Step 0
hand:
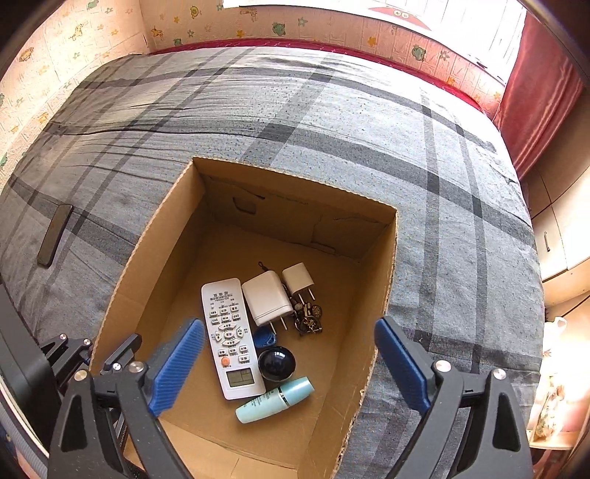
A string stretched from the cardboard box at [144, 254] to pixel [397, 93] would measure 69.3 centimeters.
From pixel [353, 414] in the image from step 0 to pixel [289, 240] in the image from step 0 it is 21.4 centimeters.
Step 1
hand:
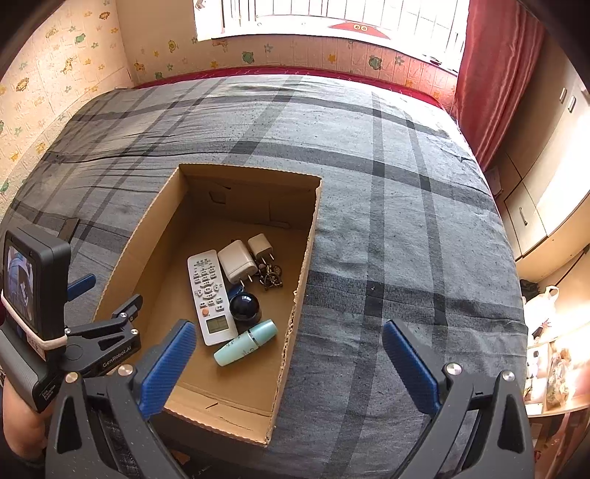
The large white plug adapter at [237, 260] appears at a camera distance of 30.3 centimeters.
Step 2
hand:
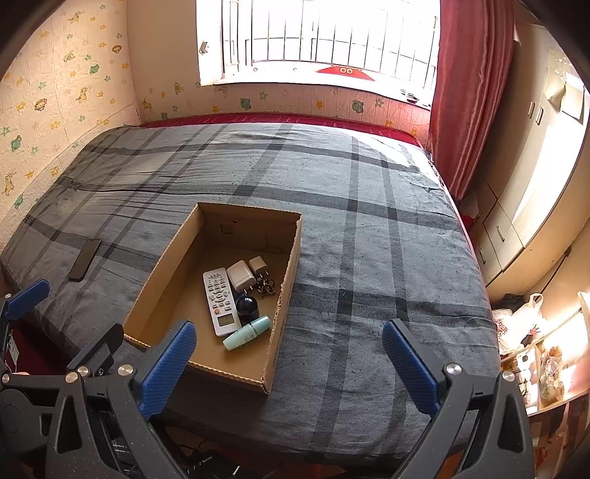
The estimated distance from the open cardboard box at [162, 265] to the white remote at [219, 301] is 11.9 centimeters.
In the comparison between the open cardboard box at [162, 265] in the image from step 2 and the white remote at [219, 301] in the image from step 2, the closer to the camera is the open cardboard box.
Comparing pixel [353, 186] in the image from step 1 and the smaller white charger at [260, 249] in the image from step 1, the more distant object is pixel [353, 186] in the image from step 1.
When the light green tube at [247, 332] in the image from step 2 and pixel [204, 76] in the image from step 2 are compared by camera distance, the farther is pixel [204, 76] in the image from step 2.
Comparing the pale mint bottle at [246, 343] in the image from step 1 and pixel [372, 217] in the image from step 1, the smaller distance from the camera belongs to the pale mint bottle at [246, 343] in the image from step 1.
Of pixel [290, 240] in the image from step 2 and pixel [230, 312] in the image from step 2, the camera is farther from pixel [290, 240] in the image from step 2.
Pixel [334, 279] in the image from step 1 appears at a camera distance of 32.3 centimeters.
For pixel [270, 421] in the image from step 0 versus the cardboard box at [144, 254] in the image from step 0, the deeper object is pixel [270, 421] in the image from step 0.
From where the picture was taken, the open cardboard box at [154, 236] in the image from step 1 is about 26.1 centimeters away.
